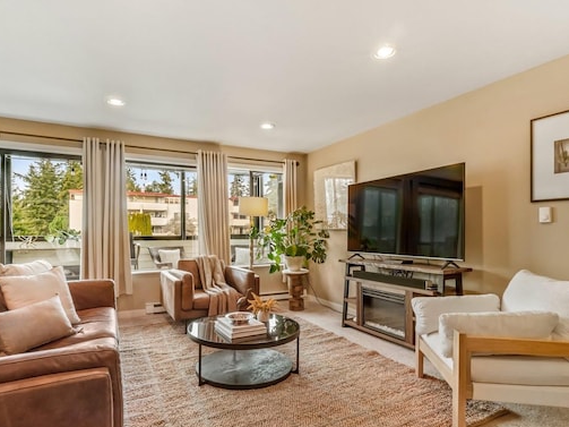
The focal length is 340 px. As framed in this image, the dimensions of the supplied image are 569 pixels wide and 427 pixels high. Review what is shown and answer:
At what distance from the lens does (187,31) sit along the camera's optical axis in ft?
7.07

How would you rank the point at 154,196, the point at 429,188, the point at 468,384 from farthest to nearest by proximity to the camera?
the point at 154,196
the point at 429,188
the point at 468,384

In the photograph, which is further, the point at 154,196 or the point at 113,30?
the point at 154,196

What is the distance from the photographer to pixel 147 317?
4187 mm

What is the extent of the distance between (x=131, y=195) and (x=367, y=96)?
326cm

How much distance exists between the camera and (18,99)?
125 inches

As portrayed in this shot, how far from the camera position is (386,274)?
351 cm

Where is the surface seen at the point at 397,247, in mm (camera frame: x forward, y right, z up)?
(3483, 1166, -355)

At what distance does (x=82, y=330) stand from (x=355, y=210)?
120 inches

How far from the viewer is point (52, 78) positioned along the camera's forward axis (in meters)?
2.77

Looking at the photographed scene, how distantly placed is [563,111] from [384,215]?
5.52 ft

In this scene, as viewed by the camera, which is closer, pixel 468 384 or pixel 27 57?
pixel 468 384

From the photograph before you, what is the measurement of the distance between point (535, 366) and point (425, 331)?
688 mm

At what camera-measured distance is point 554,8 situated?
199 centimetres

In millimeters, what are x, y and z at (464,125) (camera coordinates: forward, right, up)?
(3221, 1689, 826)

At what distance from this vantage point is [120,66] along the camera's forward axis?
258cm

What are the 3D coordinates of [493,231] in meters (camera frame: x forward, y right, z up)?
(2.94, 1.81, -0.16)

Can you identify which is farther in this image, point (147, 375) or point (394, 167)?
point (394, 167)

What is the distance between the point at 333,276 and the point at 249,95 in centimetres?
284

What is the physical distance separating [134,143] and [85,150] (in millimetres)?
586

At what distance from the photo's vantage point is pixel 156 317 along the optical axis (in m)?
4.19

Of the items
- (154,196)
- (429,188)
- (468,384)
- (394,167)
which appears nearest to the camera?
(468,384)

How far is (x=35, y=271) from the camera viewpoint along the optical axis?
270 cm
